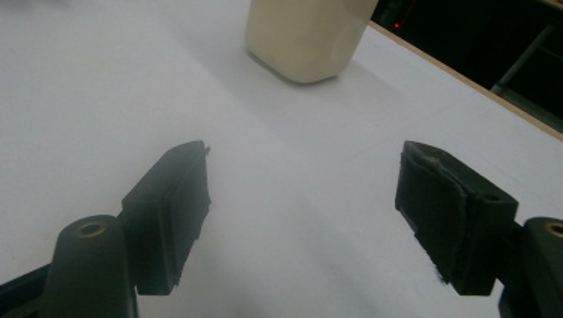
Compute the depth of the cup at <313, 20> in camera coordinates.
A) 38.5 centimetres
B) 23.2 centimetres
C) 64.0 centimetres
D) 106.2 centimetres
B) 23.2 centimetres
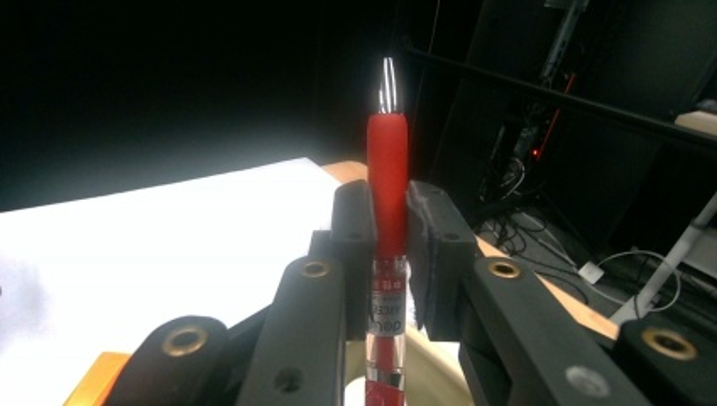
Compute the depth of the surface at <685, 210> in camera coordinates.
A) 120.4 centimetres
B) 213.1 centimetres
A) 120.4 centimetres
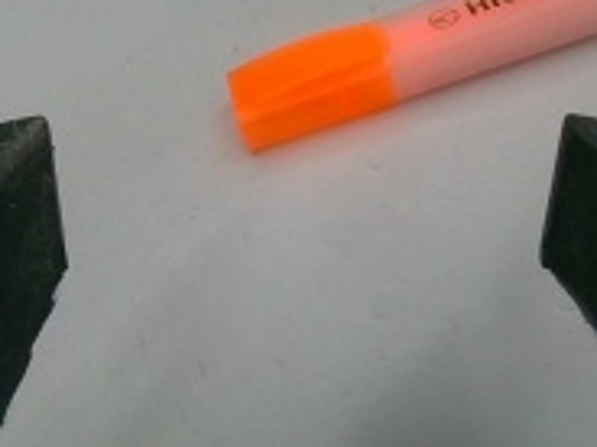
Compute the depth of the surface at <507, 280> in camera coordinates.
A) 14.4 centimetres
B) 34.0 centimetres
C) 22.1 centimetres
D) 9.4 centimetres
A) 14.4 centimetres
